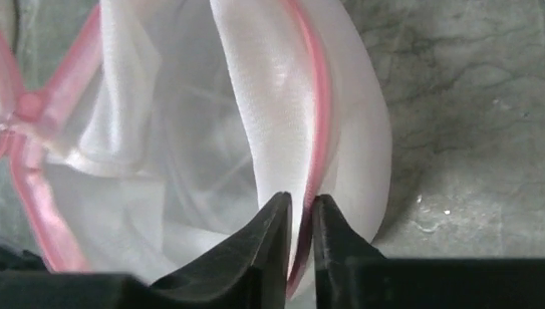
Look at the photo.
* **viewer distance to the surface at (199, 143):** 23.6 centimetres
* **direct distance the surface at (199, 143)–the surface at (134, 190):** 3.9 centimetres
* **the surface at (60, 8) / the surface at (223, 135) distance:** 21.7 centimetres
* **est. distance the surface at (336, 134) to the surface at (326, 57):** 2.6 centimetres
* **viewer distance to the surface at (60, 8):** 36.0 centimetres
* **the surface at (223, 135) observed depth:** 23.4 centimetres
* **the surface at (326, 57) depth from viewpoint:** 14.5 centimetres
